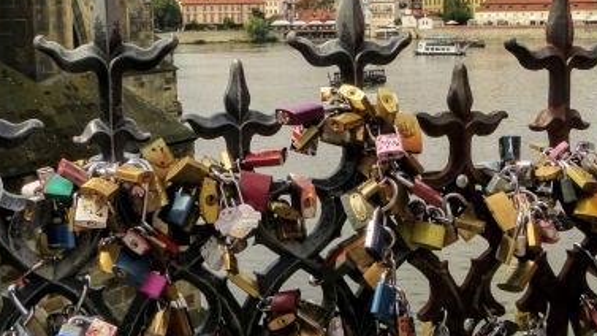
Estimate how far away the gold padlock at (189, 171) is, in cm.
228.1
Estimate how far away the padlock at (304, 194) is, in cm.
236.3
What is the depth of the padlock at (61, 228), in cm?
229.9
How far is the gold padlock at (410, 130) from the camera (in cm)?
234.2
